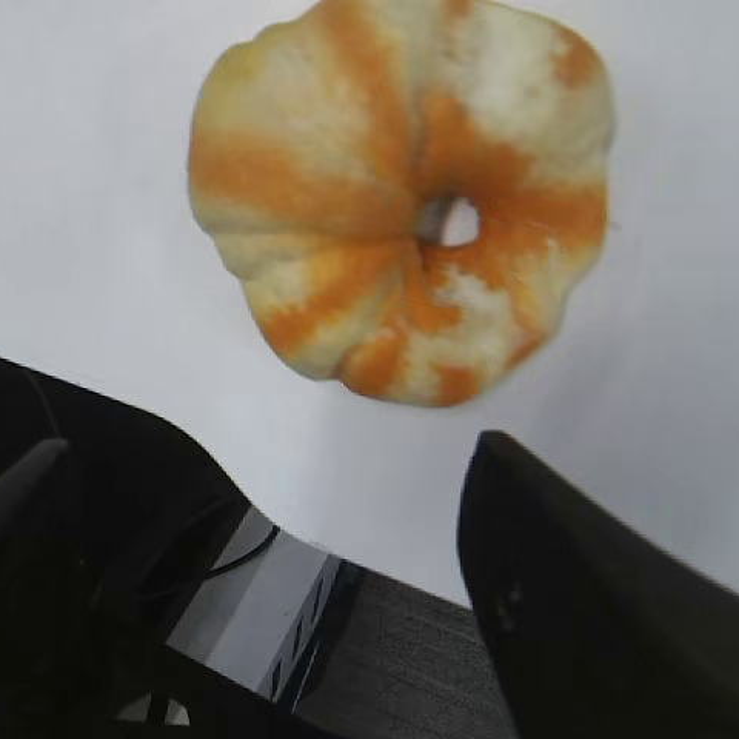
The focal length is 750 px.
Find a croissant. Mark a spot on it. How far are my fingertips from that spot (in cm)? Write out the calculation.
Where the fingertips would meet: pixel (273, 500), depth ≈ 12.1 cm
Croissant: pixel (391, 185), depth ≈ 15.8 cm
Ahead = object depth − fingertip depth = 15.8 − 12.1 = 3.7 cm
Right of the fingertips ≈ 2.4 cm
Down from the fingertips ≈ -5.8 cm
Total distance = √(ahead² + right² + down²) = √(3.7² + 2.4² + (-5.8)²) = 7.3 cm
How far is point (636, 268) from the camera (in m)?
0.190
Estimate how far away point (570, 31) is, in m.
0.160
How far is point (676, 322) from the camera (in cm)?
19.1
